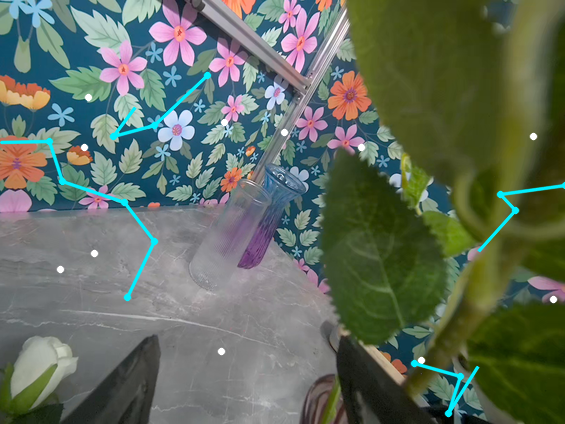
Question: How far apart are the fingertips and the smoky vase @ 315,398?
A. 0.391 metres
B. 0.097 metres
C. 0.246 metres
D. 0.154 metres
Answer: B

